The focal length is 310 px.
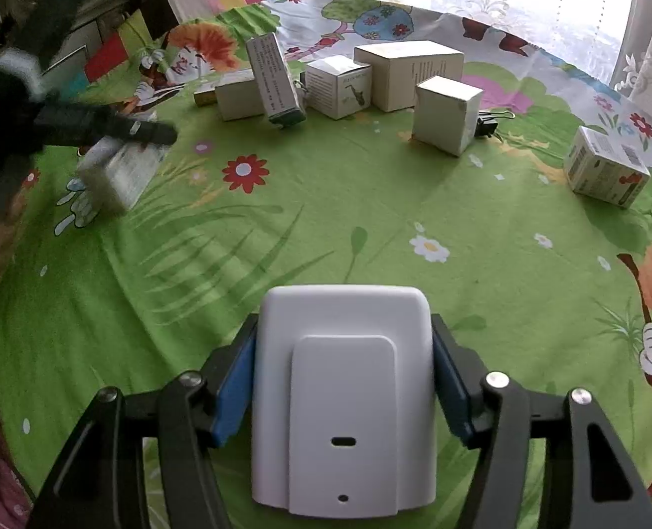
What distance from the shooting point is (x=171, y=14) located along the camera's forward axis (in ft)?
0.950

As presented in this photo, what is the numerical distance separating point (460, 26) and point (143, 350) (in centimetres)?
48.2

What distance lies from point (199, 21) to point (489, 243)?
18.07 inches

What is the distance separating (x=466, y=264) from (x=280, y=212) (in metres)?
0.103

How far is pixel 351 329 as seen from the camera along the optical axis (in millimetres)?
98

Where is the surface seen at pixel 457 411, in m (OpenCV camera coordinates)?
(0.035, 0.041, 0.072)

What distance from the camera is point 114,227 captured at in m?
0.171

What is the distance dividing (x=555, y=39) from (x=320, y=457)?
1.626 feet

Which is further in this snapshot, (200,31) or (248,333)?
(200,31)

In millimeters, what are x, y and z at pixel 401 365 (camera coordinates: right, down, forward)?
(23, 32, 91)

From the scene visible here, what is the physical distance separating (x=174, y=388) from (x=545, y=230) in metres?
0.199

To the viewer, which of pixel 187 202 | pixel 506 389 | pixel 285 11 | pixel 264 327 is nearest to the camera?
pixel 506 389

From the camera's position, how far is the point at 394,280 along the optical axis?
0.140 m

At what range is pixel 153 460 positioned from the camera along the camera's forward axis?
94 mm

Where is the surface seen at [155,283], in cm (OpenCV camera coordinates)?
(-9.0, 1.1, 14.5)

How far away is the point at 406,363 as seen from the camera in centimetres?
9.1

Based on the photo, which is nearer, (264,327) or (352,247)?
(264,327)

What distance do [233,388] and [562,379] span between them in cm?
13.5

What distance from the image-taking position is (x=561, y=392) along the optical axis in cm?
9.8

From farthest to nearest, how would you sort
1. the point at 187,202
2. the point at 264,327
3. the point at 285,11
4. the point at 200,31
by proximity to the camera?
1. the point at 285,11
2. the point at 200,31
3. the point at 187,202
4. the point at 264,327

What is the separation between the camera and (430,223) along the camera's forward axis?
6.26 inches

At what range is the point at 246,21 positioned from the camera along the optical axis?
1.141 ft
